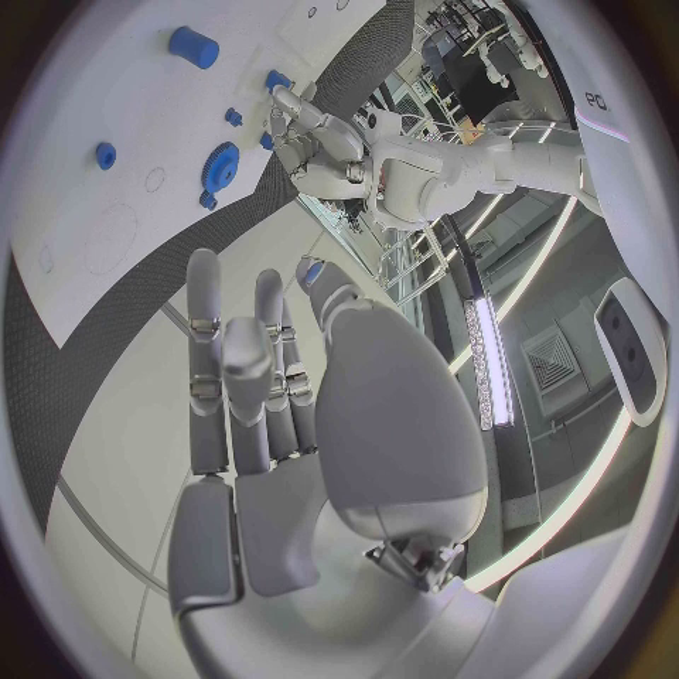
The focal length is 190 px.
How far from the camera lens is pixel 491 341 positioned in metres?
0.52

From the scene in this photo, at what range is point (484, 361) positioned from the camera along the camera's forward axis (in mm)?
521

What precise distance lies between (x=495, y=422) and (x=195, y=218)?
0.84 meters

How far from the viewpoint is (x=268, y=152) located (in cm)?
28.2

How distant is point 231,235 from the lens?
0.43 metres

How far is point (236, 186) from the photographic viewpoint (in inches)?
11.10

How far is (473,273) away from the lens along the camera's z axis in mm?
602

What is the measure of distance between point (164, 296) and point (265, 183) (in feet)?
0.98

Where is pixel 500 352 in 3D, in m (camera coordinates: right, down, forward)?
(0.551, 0.033, 0.489)

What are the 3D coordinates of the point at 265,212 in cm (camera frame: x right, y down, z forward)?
(-21.9, -33.1, 54.7)

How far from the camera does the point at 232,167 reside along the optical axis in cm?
20.1

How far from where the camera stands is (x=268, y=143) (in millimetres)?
235

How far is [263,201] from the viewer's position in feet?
1.54

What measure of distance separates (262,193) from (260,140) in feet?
0.64

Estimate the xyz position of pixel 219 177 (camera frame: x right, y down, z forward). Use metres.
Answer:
(-0.148, -0.171, 0.191)
